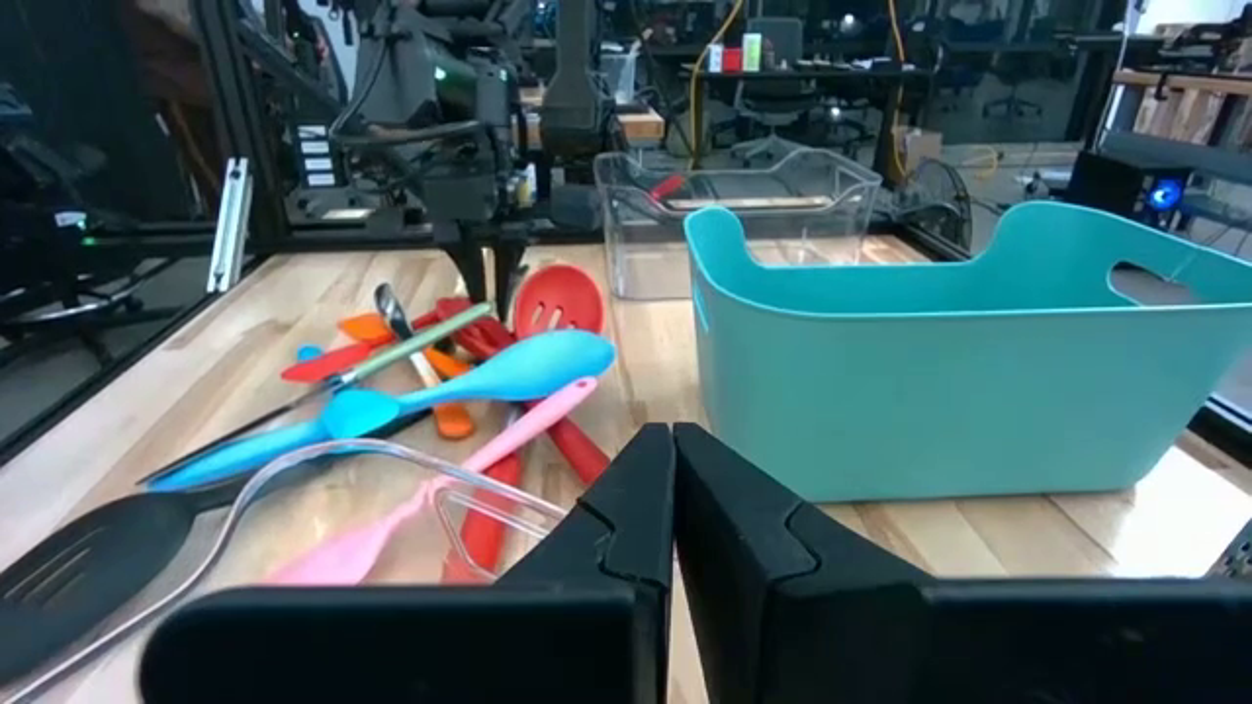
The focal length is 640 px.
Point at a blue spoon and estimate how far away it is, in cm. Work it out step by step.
Position in the image: (554, 358)
Edge pixels: (179, 469), (612, 345)
Size in pixels = √((612 - 179)² + (469 - 345)²) = 450 px
Physical size ≈ 25.3 cm
Depth = focal length · physical size / size in pixels = 640 · 25.3 / 450 = 36.0 cm
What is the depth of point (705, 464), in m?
0.09
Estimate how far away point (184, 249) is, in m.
0.73
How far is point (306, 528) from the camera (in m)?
0.33
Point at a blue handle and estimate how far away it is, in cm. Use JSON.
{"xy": [237, 458], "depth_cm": 34.5}
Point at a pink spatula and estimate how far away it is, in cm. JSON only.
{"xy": [337, 566], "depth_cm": 29.1}
